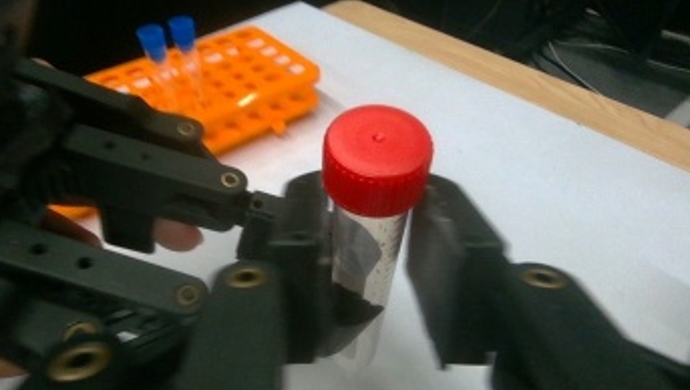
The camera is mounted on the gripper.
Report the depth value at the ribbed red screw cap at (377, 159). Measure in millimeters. 70 mm.
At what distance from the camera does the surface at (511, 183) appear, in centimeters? 34.4 cm.
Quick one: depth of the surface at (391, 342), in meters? 0.252 m.
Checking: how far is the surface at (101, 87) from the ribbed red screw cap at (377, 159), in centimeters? 10.0 cm.
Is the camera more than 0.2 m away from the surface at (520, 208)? Yep.
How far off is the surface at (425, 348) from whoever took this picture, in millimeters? 250 mm.
